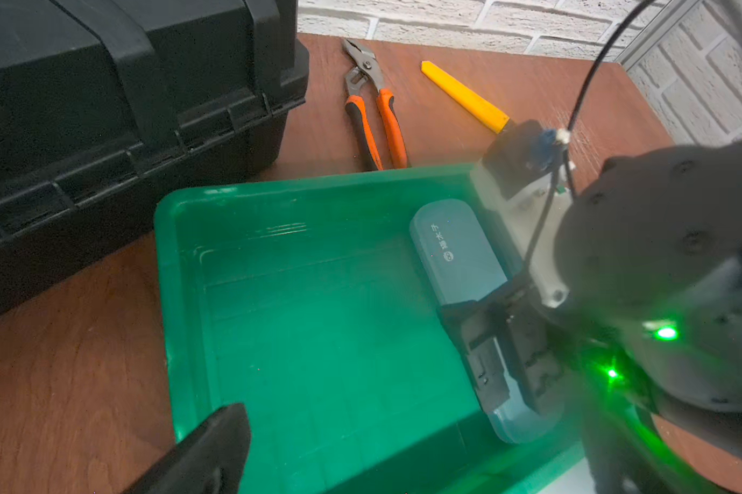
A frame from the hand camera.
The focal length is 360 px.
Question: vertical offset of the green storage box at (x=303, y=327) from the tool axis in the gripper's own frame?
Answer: In the end effector's frame, the vertical correction needed to align with the green storage box at (x=303, y=327) is 4.6 inches down.

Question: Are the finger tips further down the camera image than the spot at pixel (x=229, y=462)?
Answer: No.

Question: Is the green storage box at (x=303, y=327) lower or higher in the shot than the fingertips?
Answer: In the shot, the green storage box at (x=303, y=327) appears higher than the fingertips.

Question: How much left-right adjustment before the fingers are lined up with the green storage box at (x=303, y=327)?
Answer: 3.6 inches left to line up with the green storage box at (x=303, y=327).

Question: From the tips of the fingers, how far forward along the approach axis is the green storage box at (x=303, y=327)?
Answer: 6.0 inches more.

